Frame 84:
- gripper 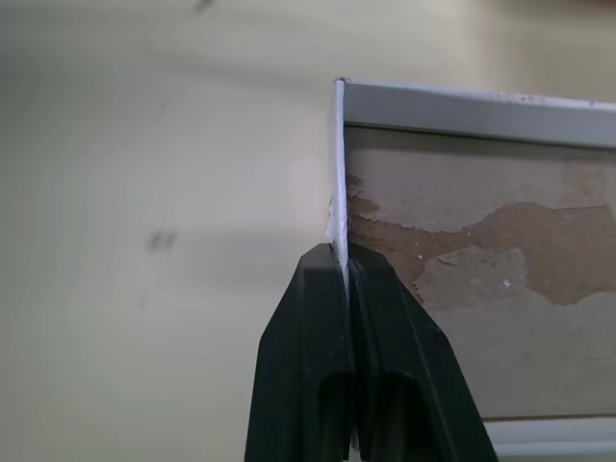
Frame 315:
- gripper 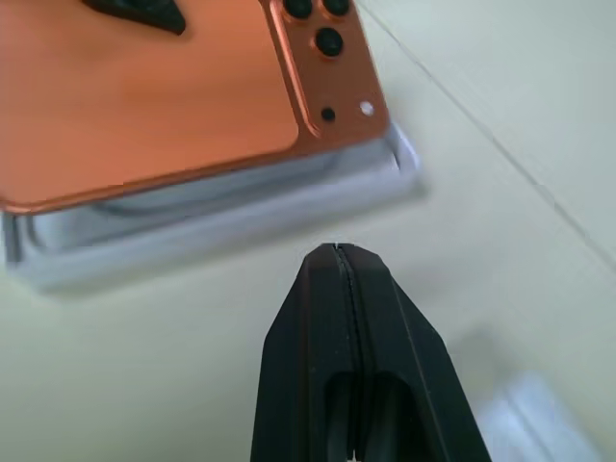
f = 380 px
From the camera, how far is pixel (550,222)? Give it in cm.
21.1 centimeters
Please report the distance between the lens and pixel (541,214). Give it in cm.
21.3 centimeters
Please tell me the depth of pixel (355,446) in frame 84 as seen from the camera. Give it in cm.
6.6 centimeters
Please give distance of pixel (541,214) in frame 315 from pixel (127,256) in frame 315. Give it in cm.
21.9 centimeters
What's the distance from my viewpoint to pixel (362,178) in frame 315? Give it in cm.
20.7 centimeters
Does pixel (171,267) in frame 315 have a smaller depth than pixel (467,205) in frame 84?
no
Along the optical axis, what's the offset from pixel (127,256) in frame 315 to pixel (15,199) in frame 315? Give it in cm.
-4.5 centimeters
